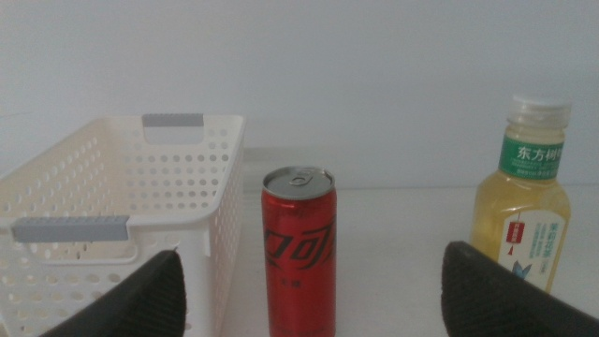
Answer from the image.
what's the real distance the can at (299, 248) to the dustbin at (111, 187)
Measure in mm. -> 319 millimetres.
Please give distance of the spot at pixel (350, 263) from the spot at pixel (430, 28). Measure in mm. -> 323 millimetres.
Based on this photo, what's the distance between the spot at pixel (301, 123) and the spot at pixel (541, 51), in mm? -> 338 millimetres.
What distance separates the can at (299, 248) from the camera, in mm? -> 292 millimetres.
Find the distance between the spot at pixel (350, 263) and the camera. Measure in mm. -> 473 millimetres.
